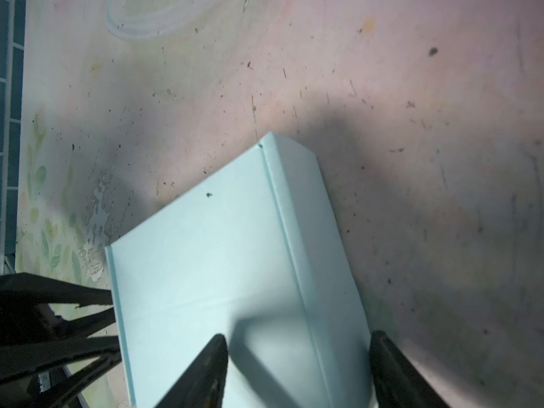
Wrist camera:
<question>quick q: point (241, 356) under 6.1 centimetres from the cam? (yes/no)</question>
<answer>no</answer>
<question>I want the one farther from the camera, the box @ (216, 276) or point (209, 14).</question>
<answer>point (209, 14)</answer>
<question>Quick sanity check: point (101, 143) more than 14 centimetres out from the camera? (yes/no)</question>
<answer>yes</answer>
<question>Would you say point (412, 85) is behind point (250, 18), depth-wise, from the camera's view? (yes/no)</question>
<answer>no</answer>
